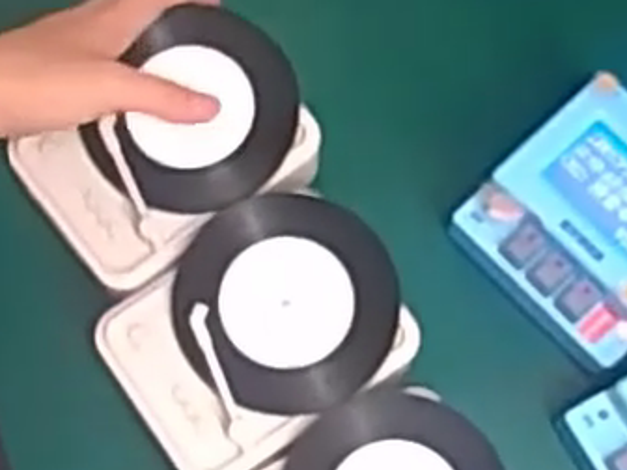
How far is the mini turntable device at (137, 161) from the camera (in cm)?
60.1
